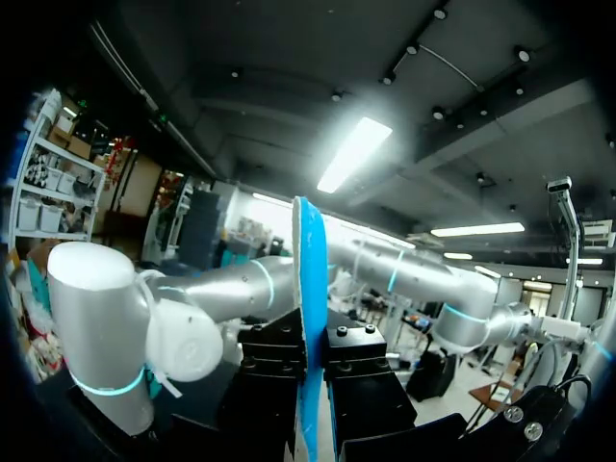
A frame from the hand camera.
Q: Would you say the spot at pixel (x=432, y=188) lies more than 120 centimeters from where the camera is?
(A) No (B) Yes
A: B
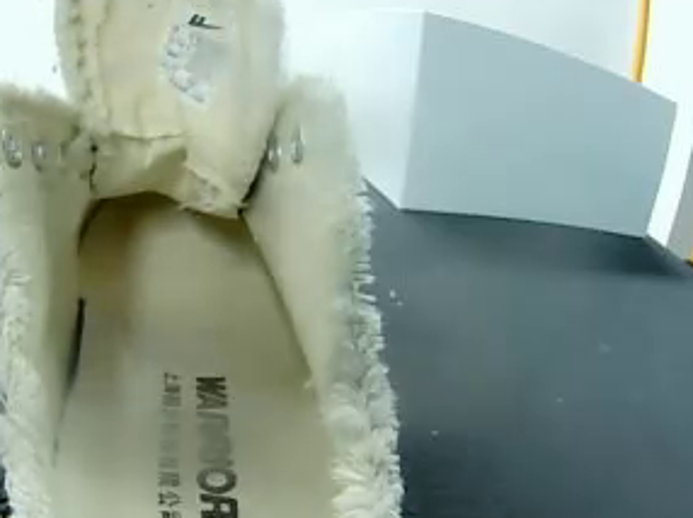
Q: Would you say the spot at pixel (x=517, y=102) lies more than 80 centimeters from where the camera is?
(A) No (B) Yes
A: A
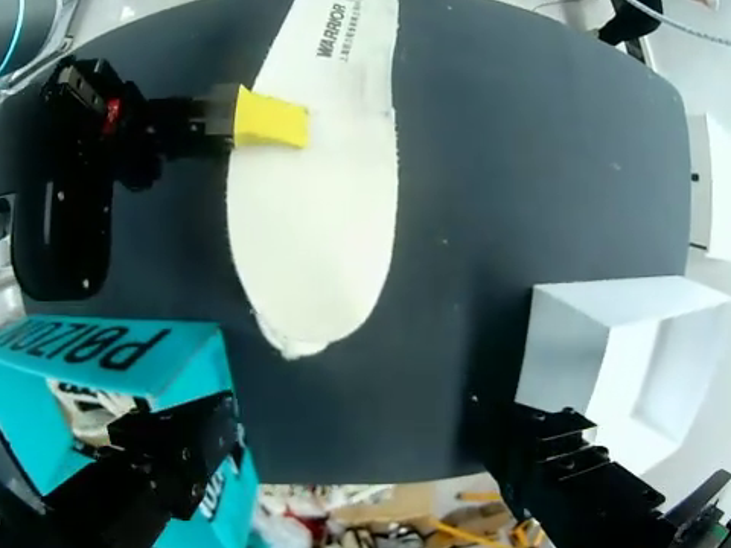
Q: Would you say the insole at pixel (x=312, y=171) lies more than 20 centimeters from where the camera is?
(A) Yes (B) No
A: B
